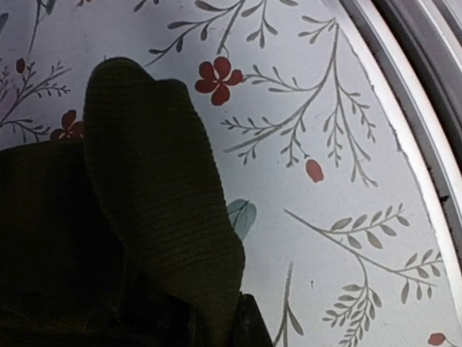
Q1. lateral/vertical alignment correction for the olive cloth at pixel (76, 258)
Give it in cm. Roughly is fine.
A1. Left: 5 cm, up: 1 cm.

